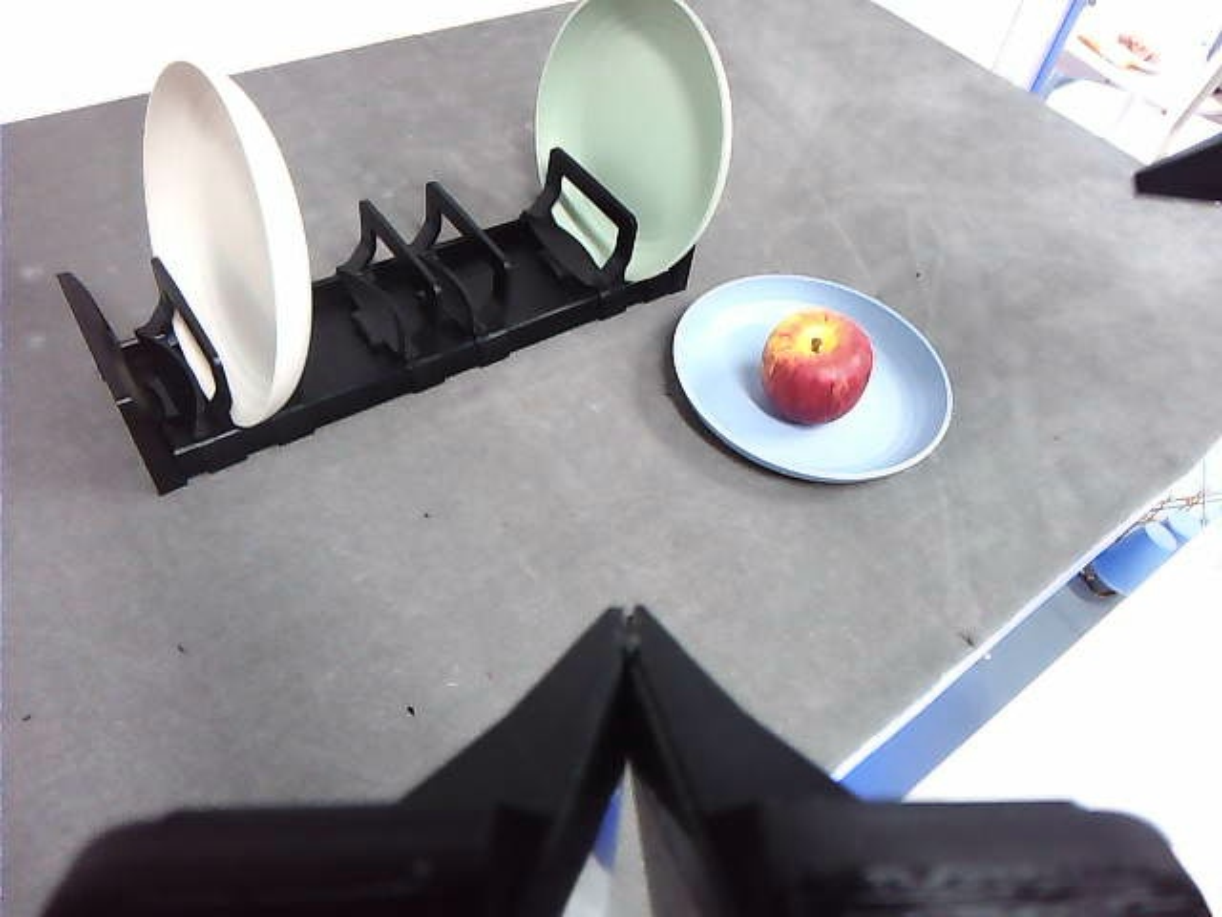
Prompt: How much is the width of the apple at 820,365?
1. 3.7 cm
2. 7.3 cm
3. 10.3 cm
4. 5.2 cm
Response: 2

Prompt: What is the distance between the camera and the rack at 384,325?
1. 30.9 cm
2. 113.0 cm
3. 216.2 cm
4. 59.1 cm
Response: 4

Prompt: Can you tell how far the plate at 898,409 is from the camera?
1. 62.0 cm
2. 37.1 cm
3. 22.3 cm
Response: 1

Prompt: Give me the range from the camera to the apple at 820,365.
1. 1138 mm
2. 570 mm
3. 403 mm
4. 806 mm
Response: 2

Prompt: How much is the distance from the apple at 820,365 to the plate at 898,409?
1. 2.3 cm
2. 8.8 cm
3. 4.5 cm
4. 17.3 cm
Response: 2

